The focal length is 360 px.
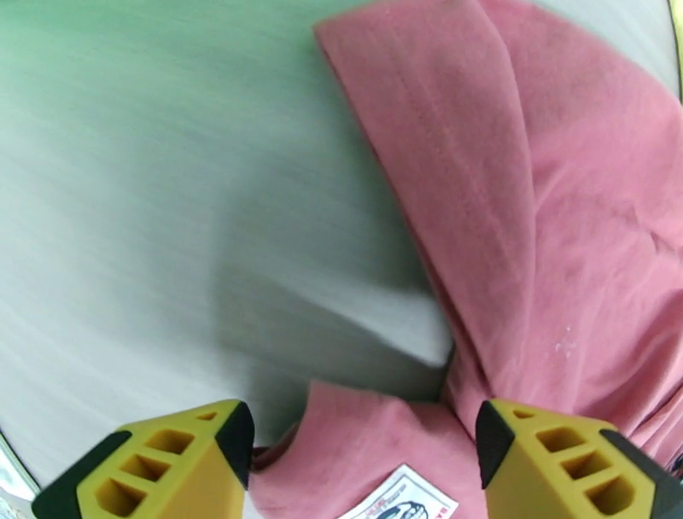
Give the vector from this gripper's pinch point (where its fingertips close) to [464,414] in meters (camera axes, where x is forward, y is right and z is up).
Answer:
(0.026, 0.038, -0.010)

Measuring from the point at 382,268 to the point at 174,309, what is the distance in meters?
0.070

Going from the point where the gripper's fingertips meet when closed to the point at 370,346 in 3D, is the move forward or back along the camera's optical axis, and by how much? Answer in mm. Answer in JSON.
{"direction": "forward", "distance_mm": 30}

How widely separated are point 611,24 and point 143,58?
21.9 cm

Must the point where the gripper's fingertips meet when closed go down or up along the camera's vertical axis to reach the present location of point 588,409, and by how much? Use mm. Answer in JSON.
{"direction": "down", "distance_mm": 37}

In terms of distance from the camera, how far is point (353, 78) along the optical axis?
0.328 ft

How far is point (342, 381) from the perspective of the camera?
0.396 feet

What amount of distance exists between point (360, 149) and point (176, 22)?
0.078 m

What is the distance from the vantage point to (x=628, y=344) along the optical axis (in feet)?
0.468

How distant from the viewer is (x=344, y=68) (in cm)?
10.0

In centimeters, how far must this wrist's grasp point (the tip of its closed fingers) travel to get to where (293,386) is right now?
3.6

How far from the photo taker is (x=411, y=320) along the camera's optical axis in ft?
0.398

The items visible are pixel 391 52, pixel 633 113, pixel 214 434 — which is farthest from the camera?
pixel 633 113

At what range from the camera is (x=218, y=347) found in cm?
11.0

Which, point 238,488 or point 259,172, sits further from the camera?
point 259,172

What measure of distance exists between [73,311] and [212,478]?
0.084 m

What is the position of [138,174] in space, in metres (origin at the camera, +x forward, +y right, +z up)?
(0.095, -0.068, 0.024)

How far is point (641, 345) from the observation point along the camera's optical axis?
14.4cm

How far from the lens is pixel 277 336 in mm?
113

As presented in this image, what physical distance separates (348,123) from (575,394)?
160 mm

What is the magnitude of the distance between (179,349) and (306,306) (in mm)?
47

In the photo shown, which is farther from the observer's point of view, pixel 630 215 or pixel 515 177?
pixel 630 215

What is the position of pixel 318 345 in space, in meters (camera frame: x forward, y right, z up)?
(0.117, -0.012, -0.031)

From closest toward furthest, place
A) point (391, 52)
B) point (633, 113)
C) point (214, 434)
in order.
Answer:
point (214, 434) < point (391, 52) < point (633, 113)

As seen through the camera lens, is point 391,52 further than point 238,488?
Yes

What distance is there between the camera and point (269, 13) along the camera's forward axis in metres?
0.094

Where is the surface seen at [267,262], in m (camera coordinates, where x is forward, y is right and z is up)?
(0.109, -0.026, -0.003)
